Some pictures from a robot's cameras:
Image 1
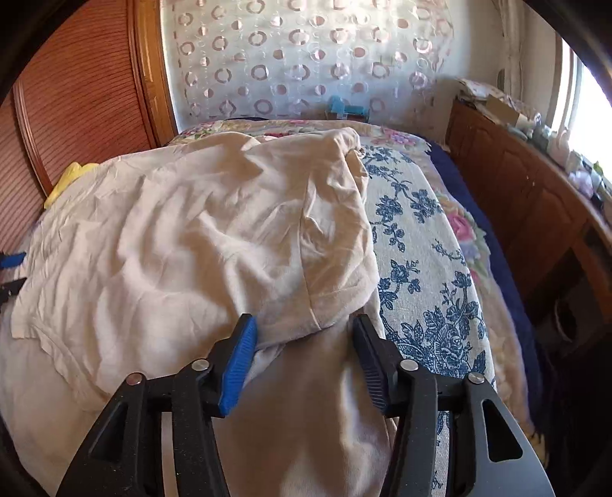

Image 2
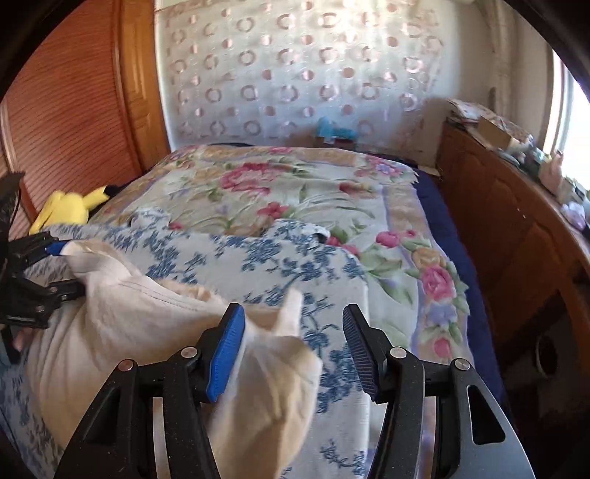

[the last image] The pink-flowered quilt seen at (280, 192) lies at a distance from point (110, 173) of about 87 cm.
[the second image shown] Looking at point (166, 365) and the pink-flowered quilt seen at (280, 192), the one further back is the pink-flowered quilt seen at (280, 192).
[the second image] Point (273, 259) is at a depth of 22 cm.
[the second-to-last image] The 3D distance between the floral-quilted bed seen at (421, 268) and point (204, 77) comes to 217 cm.
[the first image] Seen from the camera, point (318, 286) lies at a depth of 12 cm.
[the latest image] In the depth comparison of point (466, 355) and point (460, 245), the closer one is point (466, 355).
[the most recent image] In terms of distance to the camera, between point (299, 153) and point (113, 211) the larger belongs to point (299, 153).
